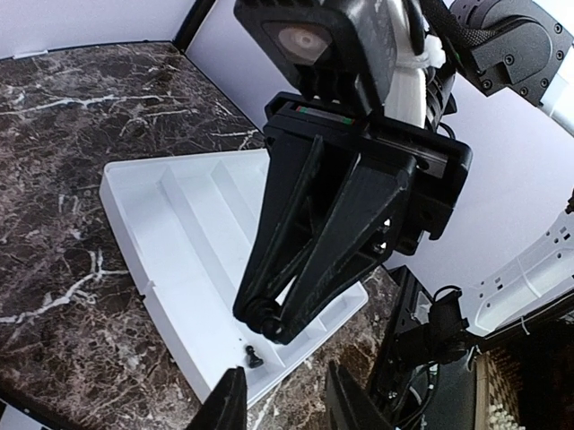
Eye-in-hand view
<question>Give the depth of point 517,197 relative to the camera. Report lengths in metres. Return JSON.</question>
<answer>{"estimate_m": 0.463}</answer>
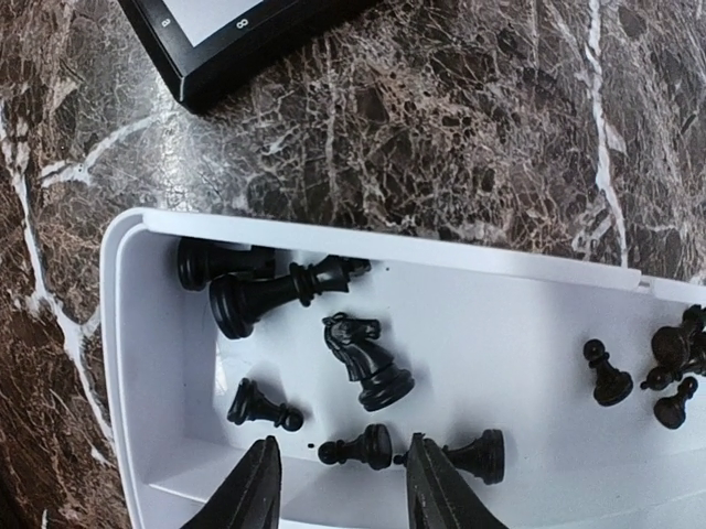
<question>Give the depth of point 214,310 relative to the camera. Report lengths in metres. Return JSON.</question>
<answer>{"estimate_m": 0.101}</answer>
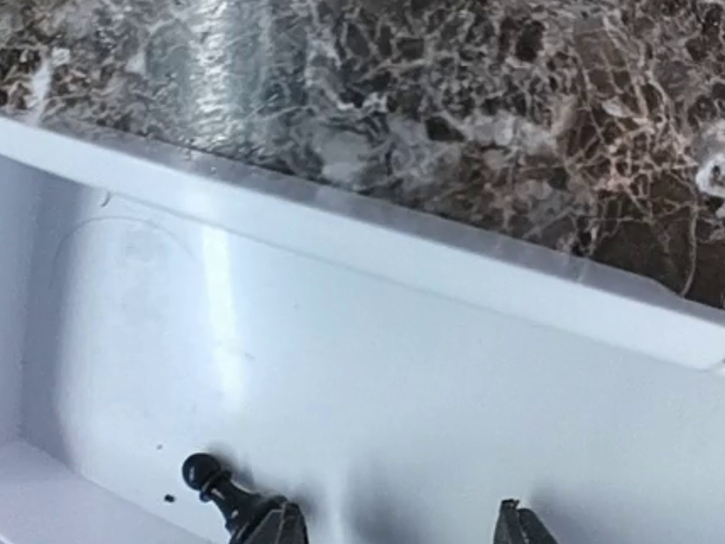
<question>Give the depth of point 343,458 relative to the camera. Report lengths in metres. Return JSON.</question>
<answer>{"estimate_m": 0.108}</answer>
